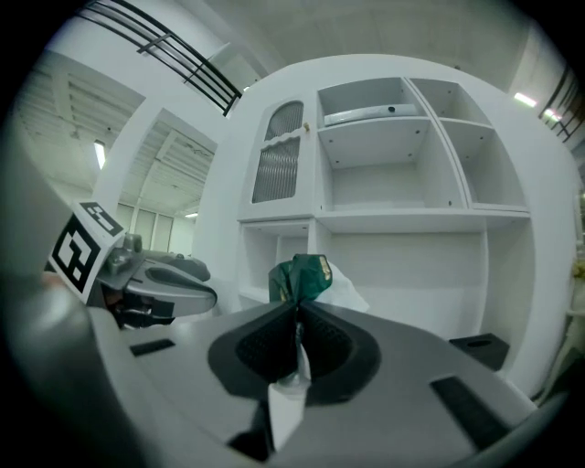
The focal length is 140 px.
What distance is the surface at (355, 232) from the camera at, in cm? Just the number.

52.4

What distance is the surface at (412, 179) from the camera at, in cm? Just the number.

46.4

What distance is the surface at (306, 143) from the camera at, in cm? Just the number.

41.7

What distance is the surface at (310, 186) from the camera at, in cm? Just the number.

37.9

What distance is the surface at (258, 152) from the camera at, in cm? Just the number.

52.4

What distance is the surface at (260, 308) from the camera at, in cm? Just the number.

9.1

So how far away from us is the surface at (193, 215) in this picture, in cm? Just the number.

484.6

